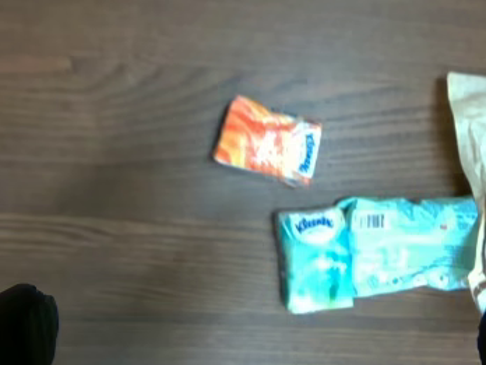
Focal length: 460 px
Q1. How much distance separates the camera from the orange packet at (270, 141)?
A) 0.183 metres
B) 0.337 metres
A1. B)

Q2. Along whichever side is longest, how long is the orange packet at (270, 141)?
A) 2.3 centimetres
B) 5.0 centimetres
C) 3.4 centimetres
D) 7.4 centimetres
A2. D)

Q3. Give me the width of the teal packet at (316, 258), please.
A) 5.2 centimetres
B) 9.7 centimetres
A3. A)

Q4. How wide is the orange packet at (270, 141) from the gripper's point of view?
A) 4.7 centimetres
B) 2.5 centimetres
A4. A)

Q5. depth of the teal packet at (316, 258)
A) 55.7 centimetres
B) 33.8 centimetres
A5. B)

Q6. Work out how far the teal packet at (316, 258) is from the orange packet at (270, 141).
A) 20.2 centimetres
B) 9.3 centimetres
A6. B)

